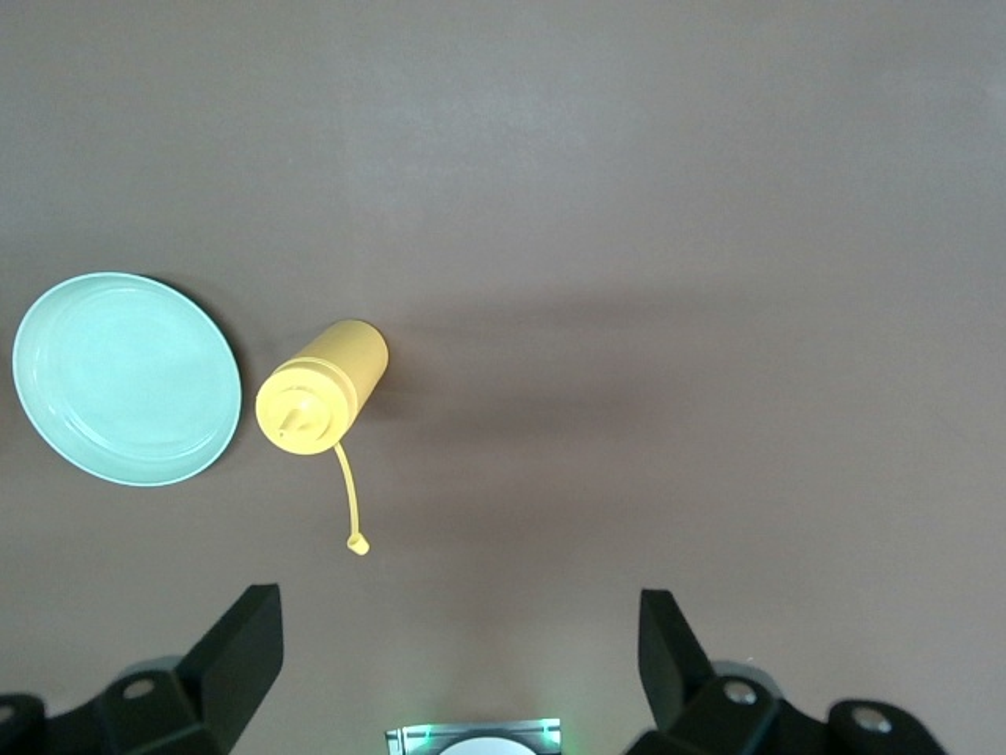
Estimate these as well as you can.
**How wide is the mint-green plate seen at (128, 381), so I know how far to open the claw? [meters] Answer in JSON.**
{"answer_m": 0.20}

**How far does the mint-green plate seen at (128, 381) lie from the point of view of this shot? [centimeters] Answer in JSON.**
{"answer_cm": 56}

